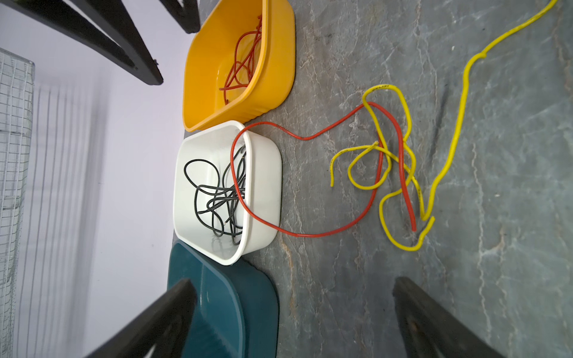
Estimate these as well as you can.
Input: what's the camera-frame offset from the yellow bin seen at (233, 19) to the white plastic tub seen at (207, 144) (left/right, up/down, forward/back)?
Output: left: 5.5 cm, down: 17.9 cm, forward: 3.6 cm
Input: the spot where the dark teal plastic tub seen at (229, 331) is: what camera-relative move (left/right, up/down, forward/back) gets the yellow bin seen at (233, 19) there?
Output: left: 1.0 cm, down: 46.9 cm, forward: 1.4 cm
